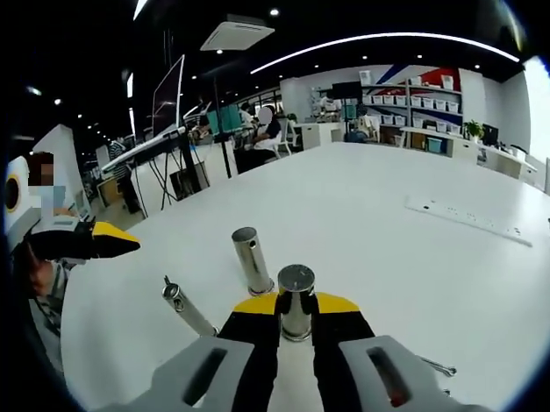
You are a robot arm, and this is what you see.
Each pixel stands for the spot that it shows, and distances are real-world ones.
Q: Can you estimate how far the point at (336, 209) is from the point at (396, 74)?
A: Approximately 5.45 metres.
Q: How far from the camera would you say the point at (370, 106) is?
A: Approximately 3.94 metres.
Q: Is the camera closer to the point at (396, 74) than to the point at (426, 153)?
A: Nope.
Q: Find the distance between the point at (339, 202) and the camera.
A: Approximately 0.29 metres.
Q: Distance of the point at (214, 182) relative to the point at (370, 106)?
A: Approximately 4.45 metres.
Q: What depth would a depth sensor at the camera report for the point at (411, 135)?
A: Approximately 3.26 metres.
